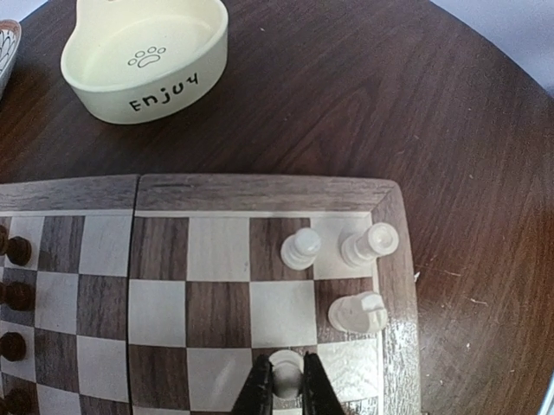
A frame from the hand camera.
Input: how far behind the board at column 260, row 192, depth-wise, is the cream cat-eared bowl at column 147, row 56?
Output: 0.04 m
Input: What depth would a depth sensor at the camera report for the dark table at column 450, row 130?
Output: 0.21 m
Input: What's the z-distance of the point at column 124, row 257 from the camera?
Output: 0.13 m
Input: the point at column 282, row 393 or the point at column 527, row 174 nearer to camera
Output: The point at column 282, row 393
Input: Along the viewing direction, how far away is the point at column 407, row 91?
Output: 0.22 m
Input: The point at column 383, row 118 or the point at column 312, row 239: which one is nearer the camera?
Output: The point at column 312, row 239
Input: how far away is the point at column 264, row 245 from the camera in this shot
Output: 0.14 m
